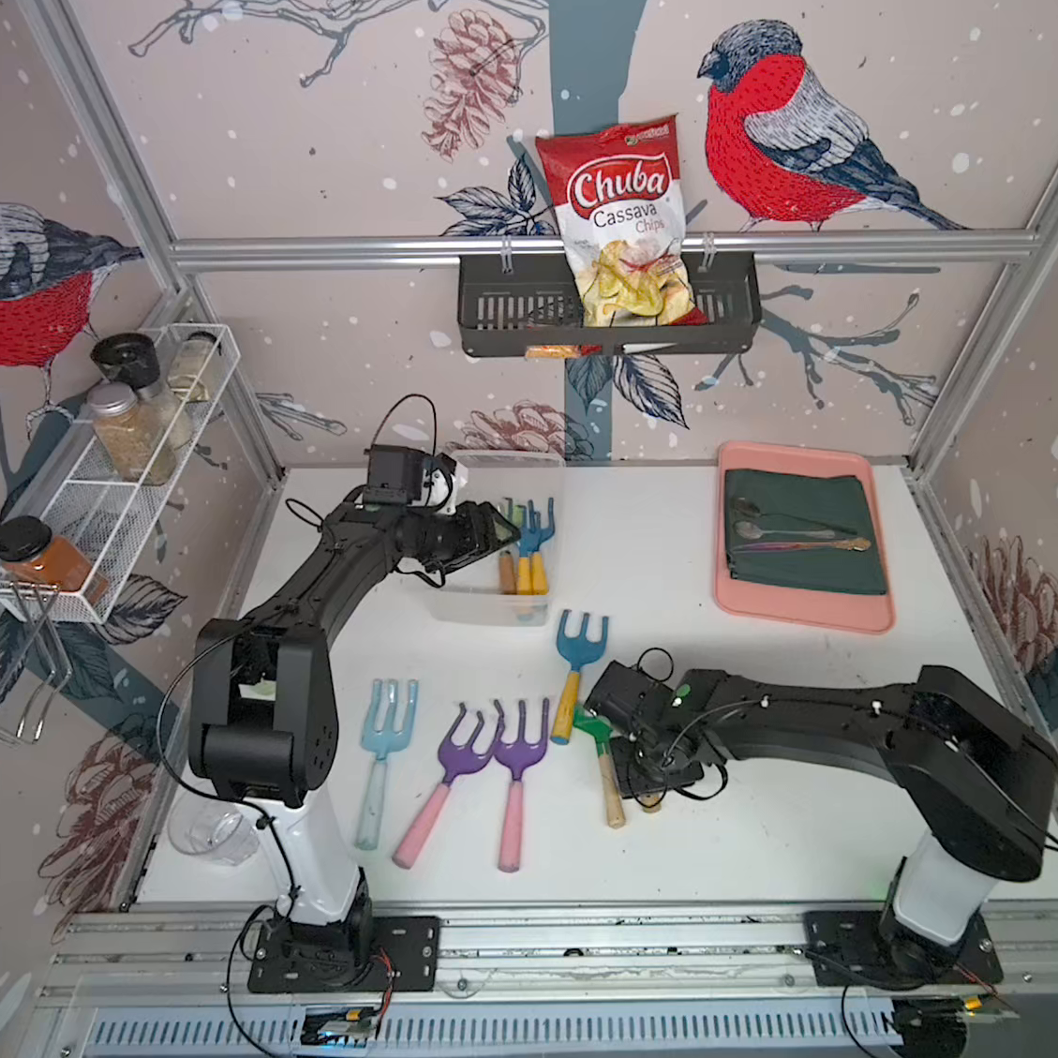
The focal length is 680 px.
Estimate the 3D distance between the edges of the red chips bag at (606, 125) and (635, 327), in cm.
24.2
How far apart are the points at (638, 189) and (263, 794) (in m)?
0.77
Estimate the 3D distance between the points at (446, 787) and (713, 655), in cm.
41.9
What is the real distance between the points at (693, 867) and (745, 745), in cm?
29.9
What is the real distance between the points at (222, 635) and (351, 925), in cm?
34.7
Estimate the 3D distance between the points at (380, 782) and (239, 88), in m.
0.86
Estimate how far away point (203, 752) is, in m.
0.50
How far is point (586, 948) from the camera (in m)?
0.76
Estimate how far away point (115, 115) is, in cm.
81.5
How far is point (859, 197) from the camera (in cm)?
93.3
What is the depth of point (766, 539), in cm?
112.2
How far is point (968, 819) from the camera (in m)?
0.45
